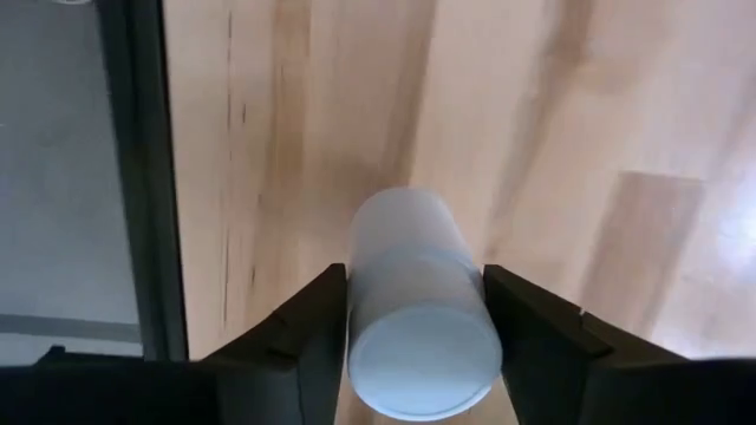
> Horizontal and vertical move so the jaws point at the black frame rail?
10.8 cm left, then 1.5 cm up.
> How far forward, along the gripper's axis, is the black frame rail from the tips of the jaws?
Approx. 5.3 cm.
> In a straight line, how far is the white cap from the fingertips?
Approx. 3.3 cm.
